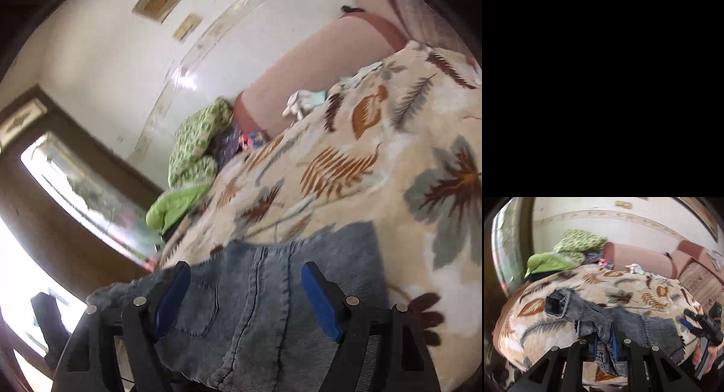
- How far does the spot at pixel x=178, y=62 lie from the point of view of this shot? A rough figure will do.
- 710 mm.
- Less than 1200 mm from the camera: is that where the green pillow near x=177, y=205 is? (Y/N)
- Y.
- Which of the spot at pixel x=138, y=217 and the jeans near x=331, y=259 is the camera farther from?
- The spot at pixel x=138, y=217.
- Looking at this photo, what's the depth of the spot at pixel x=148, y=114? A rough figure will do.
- 978 mm.
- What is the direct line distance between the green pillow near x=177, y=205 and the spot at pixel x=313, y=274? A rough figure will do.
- 740 mm.
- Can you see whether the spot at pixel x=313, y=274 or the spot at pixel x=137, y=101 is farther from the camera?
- The spot at pixel x=137, y=101.
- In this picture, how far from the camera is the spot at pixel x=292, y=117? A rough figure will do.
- 568 mm.
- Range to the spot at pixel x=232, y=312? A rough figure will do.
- 234 mm.
